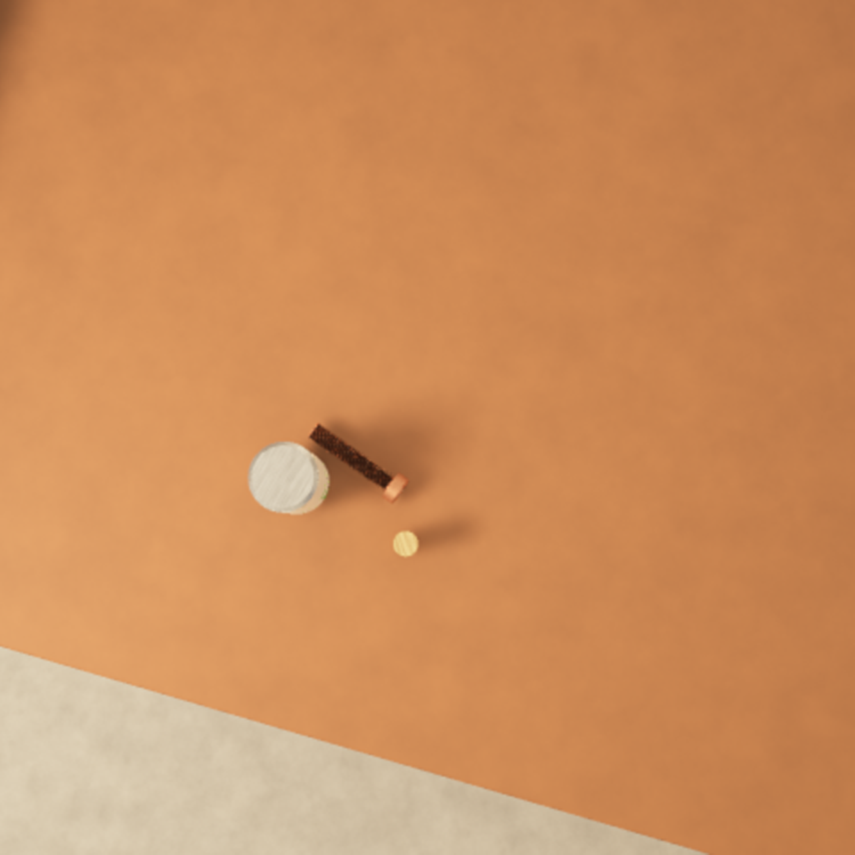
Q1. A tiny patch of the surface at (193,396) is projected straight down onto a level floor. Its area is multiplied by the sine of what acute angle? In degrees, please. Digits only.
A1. 90

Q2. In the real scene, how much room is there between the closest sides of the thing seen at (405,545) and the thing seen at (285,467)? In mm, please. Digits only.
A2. 85

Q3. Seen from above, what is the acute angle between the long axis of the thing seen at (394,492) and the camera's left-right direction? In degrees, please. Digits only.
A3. 35

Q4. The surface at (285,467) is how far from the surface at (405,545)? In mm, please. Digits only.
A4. 147

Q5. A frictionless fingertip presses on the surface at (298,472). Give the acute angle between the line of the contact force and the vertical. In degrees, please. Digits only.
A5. 0

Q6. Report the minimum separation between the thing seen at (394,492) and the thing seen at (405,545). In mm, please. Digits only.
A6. 31

